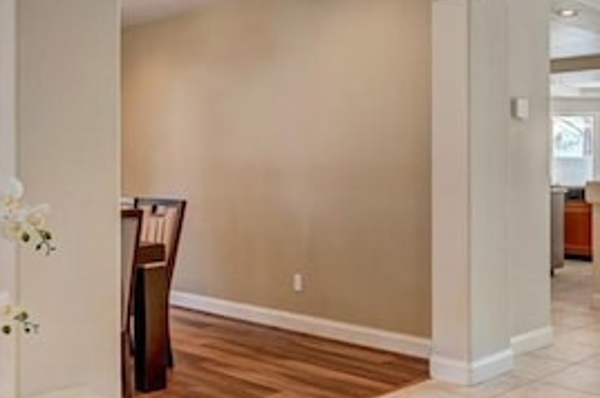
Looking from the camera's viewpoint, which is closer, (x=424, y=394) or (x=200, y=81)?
(x=424, y=394)

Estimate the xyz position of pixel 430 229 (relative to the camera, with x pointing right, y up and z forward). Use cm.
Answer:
(83, -19, 472)

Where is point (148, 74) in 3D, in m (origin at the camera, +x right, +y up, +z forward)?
(-1.33, 1.12, 7.01)

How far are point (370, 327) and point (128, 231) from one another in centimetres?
190

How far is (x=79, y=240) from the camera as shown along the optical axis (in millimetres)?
2626

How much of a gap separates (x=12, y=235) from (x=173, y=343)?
3.81 m

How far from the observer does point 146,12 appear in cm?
653

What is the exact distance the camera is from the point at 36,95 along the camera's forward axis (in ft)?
8.24

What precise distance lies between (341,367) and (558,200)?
5206 millimetres

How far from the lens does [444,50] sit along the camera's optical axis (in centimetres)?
422

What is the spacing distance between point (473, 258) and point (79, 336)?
230 centimetres

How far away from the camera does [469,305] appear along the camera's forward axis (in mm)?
4175

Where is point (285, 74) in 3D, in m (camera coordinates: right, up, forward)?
(-0.09, 0.93, 5.72)

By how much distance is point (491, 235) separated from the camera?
433 cm

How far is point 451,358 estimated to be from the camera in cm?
425

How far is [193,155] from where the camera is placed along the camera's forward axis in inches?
257

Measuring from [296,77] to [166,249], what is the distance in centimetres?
175

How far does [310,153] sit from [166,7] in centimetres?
187

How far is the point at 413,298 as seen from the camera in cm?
494
